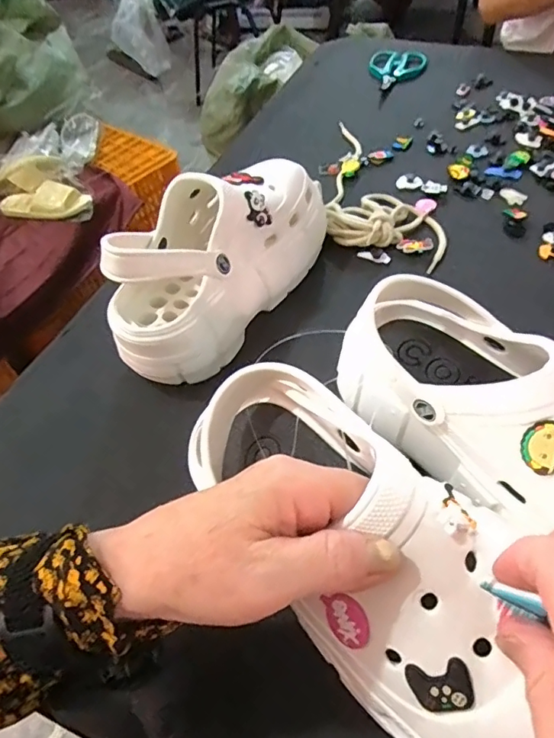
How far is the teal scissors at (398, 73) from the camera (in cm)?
75.8
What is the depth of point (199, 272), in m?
0.384
